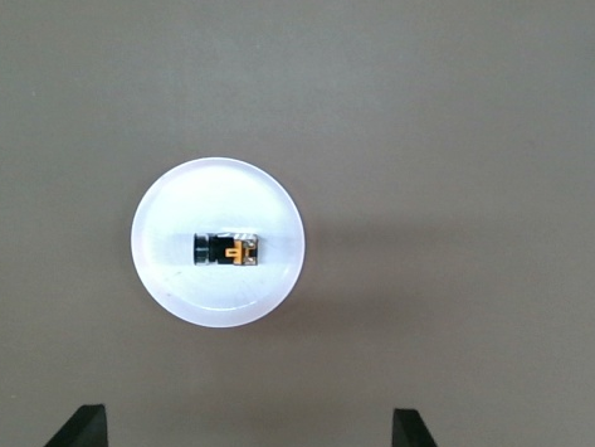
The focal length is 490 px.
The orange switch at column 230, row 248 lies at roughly 0.507m from the camera.
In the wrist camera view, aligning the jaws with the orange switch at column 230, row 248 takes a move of 0.044m to the left and 0.015m up.
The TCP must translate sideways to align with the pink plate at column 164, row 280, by 0.121m to the left.
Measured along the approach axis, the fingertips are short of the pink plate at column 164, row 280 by 0.378m.
